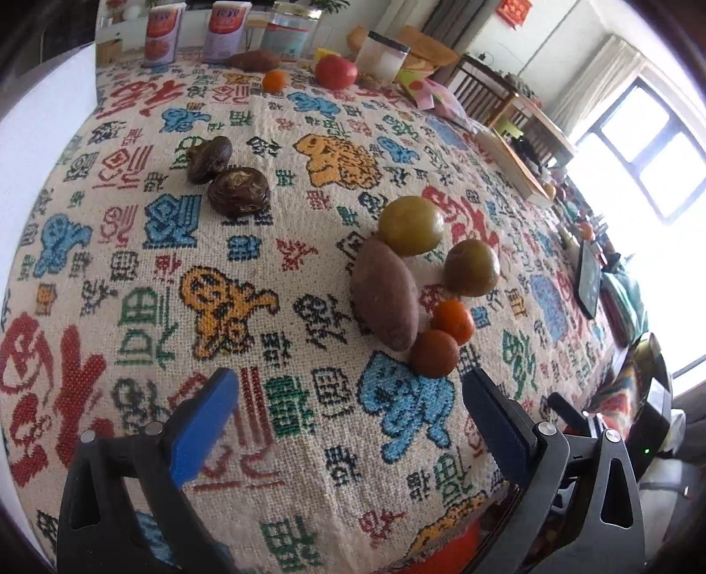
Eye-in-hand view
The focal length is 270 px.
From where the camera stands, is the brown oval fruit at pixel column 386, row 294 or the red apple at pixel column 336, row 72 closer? The brown oval fruit
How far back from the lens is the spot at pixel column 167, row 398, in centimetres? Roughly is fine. Around 11 cm
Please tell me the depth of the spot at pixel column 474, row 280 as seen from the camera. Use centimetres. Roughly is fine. Around 20 cm
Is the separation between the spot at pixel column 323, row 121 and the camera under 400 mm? Yes
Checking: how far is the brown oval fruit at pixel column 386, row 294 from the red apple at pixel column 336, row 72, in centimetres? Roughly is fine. Around 38 cm
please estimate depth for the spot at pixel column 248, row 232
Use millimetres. Around 173 mm
